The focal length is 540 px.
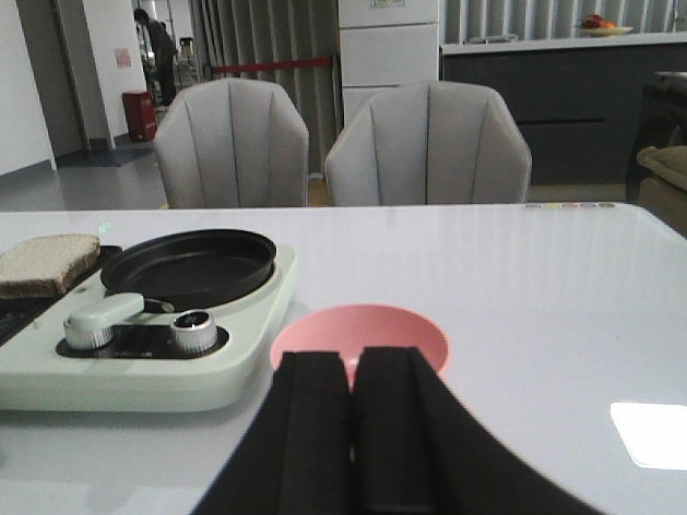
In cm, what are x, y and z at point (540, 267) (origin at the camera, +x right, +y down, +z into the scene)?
(23.9, 1.2, 65.8)

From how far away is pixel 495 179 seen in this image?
1.241m

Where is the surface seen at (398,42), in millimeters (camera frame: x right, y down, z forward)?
(315, -1245, 3090)

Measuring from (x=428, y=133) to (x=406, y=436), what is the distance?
51.92 inches

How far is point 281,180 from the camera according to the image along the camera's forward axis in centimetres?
177.9

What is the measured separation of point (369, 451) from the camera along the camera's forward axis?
86 millimetres

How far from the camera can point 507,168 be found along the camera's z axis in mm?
1214

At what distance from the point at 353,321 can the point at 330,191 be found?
2.857 feet

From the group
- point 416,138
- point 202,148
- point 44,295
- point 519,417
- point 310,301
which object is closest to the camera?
point 519,417

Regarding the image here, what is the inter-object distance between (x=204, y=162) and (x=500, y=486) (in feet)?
5.936

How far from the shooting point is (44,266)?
531 mm

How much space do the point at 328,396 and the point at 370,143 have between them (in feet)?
4.172

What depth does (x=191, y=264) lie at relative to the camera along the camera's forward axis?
56.9 centimetres

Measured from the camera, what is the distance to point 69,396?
1.305 feet

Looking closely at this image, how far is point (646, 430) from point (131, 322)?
1.317ft

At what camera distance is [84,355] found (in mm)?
405

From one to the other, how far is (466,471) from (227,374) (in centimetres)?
33.2

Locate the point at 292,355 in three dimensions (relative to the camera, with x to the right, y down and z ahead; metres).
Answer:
(-0.011, 0.020, 0.112)

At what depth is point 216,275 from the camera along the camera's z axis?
0.539m

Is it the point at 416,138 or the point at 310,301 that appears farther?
the point at 416,138

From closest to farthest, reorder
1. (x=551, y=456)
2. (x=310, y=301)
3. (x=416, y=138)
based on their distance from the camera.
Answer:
1. (x=551, y=456)
2. (x=310, y=301)
3. (x=416, y=138)
